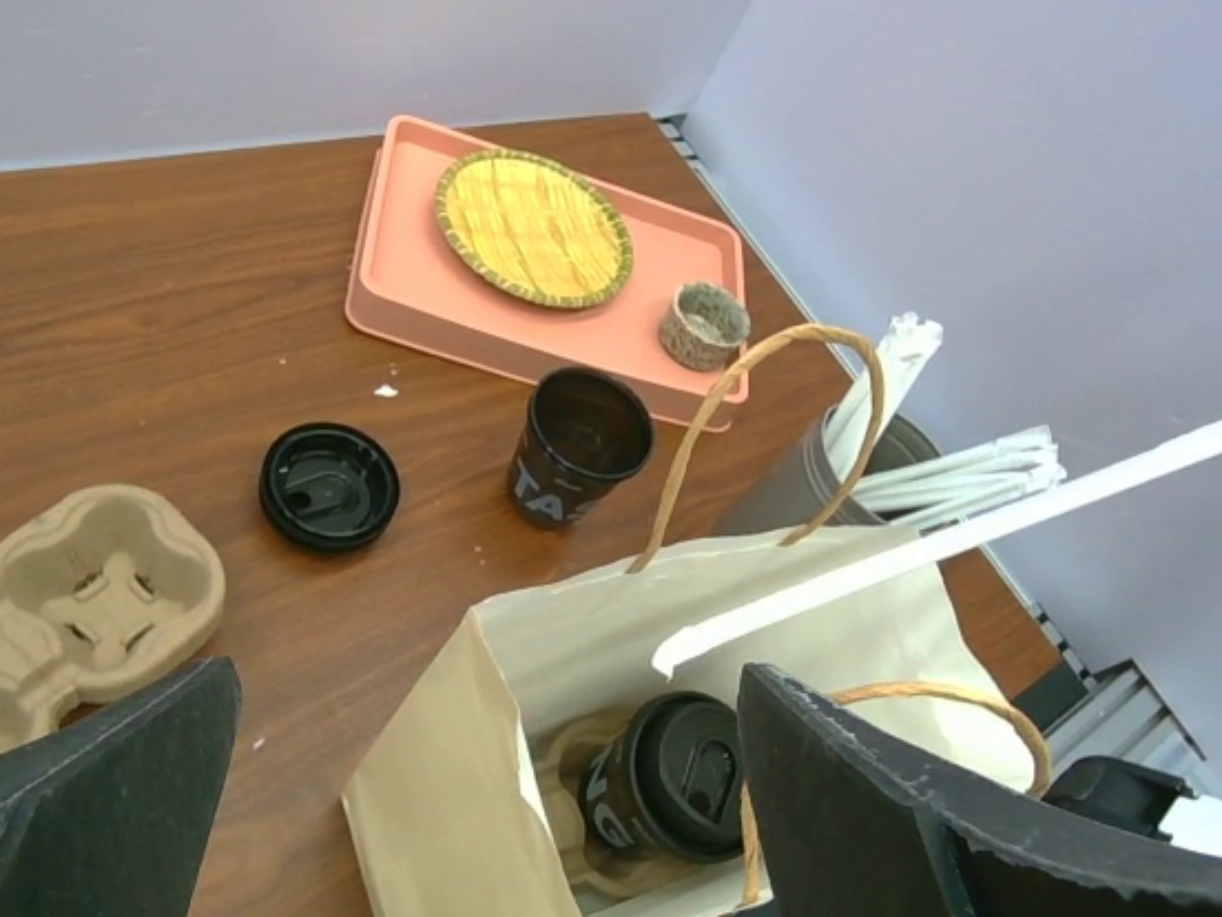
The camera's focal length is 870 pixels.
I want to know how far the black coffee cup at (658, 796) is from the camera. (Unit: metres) Around 0.430 m.
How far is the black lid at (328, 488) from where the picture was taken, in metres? Maybe 0.575 m.
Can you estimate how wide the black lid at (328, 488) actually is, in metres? 0.089 m, roughly.
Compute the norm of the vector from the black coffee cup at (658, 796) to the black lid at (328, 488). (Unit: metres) Approximately 0.294 m.
